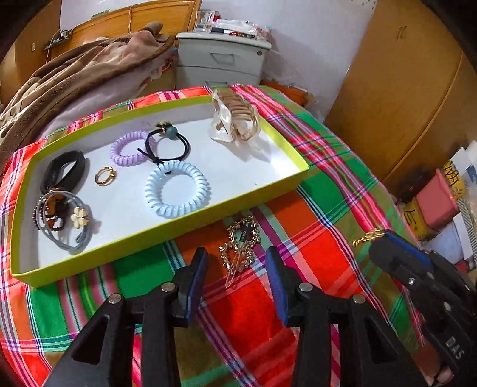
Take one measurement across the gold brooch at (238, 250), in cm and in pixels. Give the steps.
Actual size ≈ 2.6 cm
Opposite edges: (221, 245), (253, 256)
Size in the image = √((253 − 221)² + (256 − 245)²) = 34 px
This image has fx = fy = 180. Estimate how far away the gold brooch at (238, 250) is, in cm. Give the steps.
Depth = focal length × actual size / size in the image = 180 × 2.6 / 34 = 13.8 cm
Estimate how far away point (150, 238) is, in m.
0.11
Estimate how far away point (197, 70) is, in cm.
63.5
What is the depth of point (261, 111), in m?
0.26
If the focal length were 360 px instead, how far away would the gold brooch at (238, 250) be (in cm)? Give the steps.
Depth = focal length × actual size / size in the image = 360 × 2.6 / 34 = 27.5 cm
